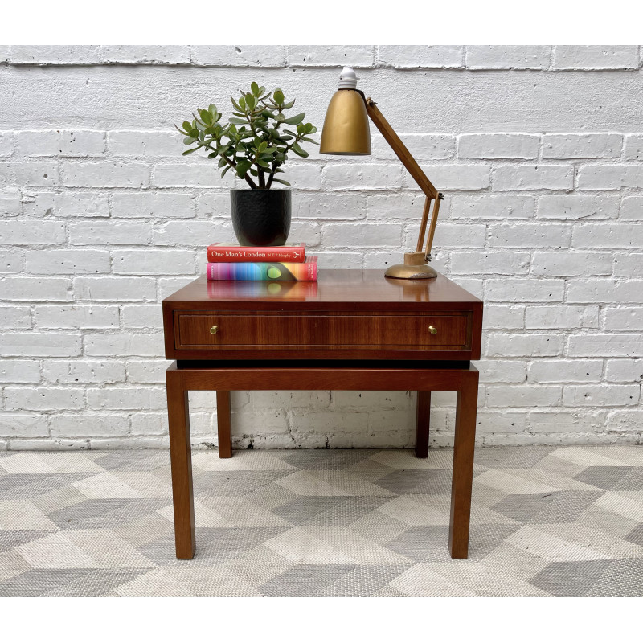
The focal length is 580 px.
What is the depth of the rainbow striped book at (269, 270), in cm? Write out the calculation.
Opposite edges: (206, 272), (317, 271)
True span ≈ 27.0 cm
Apparent span = √((317 − 206)² + (272 − 271)²) = 111 px
Depth = focal length × true span ÷ apparent span = 580 × 27.0 ÷ 111 = 141.1 cm
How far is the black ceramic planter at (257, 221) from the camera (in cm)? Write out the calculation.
Opposite edges: (231, 215), (291, 215)
True span ≈ 15.1 cm
Apparent span = 291 − 231 = 60 px
Depth = focal length × true span ÷ apparent span = 580 × 15.1 ÷ 60 = 146.0 cm
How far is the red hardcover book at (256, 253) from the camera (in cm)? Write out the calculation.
Opposite edges: (206, 253), (306, 253)
True span ≈ 24.0 cm
Apparent span = 306 − 206 = 100 px
Depth = focal length × true span ÷ apparent span = 580 × 24.0 ÷ 100 = 139.2 cm
